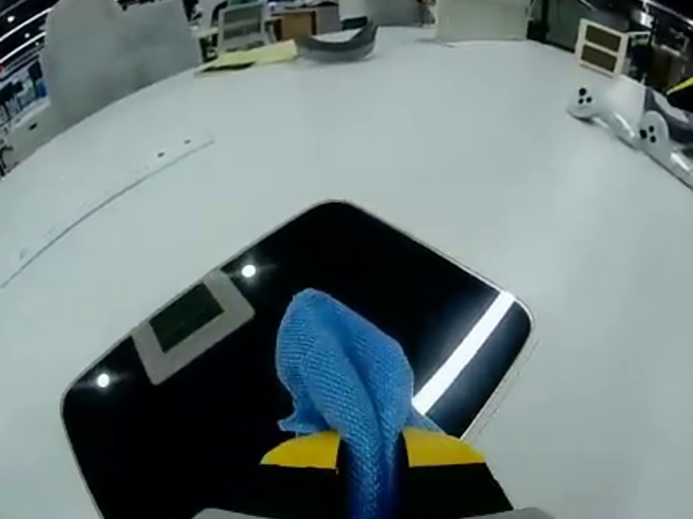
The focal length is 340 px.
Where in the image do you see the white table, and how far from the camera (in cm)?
[359, 130], 33.0 cm

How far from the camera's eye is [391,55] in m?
0.63

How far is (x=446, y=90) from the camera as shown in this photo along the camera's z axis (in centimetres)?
43.3

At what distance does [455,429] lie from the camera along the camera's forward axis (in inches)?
4.77

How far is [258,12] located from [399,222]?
3067 millimetres

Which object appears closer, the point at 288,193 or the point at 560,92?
the point at 288,193

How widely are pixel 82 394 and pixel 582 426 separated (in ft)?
0.85

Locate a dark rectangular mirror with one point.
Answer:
(232, 402)

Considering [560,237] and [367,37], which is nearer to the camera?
[560,237]

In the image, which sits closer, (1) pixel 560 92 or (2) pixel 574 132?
(2) pixel 574 132

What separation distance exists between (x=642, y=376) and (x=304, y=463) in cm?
18.1

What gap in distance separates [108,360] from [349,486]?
0.15m

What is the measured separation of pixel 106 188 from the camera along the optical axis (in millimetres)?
303

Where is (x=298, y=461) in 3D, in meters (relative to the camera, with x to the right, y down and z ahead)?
(-0.013, 0.053, 0.078)

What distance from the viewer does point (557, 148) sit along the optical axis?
307 millimetres

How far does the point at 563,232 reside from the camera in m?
0.21

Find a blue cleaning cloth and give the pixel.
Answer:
(344, 386)

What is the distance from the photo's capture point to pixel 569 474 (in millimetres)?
101

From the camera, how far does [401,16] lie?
1191mm

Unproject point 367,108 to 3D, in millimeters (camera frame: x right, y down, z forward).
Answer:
(23, -181, 379)
